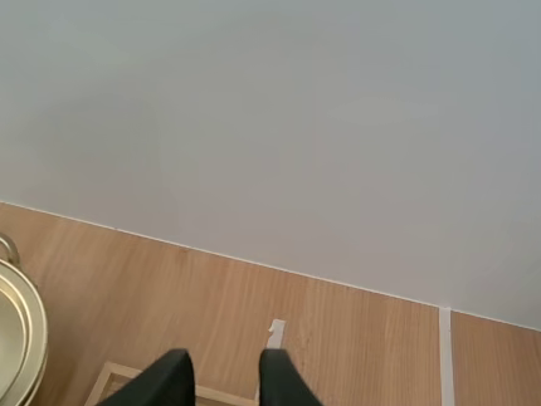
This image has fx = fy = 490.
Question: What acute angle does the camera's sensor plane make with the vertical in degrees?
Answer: 46 degrees

